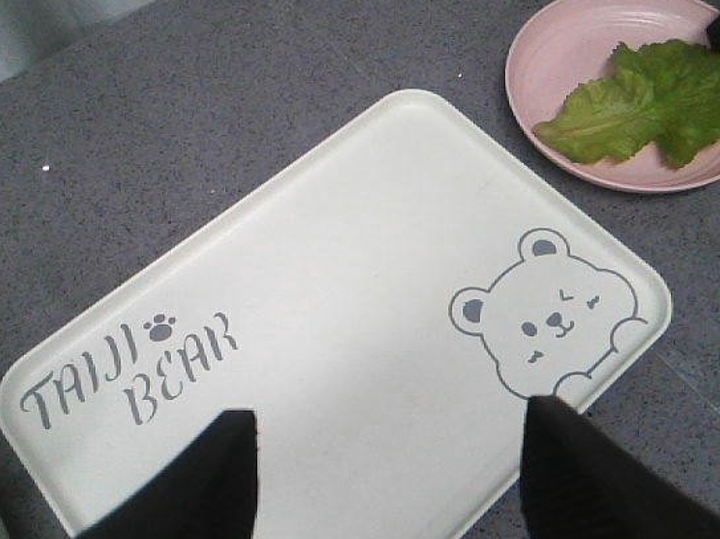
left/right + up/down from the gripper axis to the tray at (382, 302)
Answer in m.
0.005 m right, 0.101 m down
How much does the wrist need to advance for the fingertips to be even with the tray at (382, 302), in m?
about 0.300 m
